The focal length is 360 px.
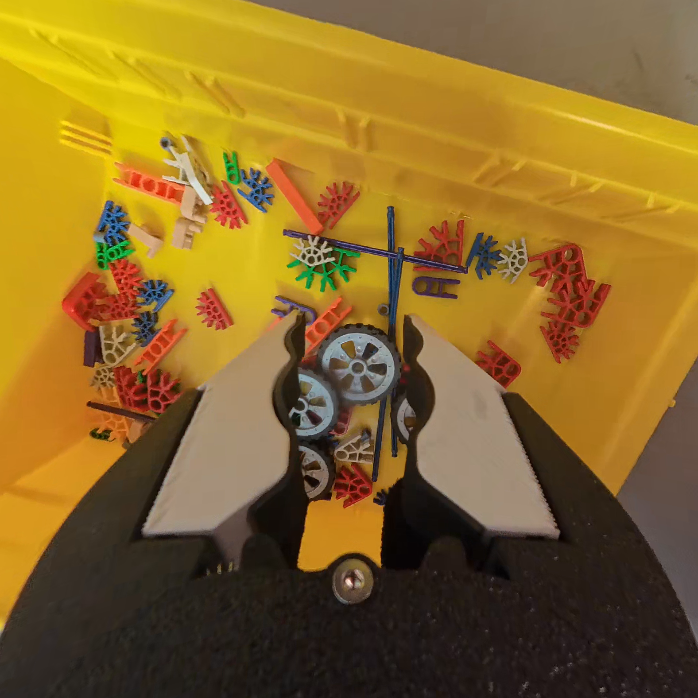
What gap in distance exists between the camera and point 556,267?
0.562 ft

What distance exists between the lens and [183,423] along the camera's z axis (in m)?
0.09

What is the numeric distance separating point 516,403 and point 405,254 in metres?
0.11

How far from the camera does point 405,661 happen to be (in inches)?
1.71

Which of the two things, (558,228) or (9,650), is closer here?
(9,650)

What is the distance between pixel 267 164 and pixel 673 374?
19.9cm

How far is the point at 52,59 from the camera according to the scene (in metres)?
0.13

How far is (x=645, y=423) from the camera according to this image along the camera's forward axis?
0.14 metres

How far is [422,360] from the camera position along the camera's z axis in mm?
106

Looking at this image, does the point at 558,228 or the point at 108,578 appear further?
the point at 558,228

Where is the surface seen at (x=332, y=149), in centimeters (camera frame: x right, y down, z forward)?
(-0.6, -7.5, 13.6)

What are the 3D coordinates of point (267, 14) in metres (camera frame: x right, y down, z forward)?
(-0.017, -0.072, 0.079)

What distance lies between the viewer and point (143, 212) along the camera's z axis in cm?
19.1

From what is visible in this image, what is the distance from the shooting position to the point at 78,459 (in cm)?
21.3

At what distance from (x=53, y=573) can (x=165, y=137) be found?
0.608ft

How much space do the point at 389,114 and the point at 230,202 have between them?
4.34 inches

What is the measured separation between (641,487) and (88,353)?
335 millimetres

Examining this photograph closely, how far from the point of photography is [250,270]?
19.2cm

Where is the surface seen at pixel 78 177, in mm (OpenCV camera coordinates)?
(-128, -81, 174)
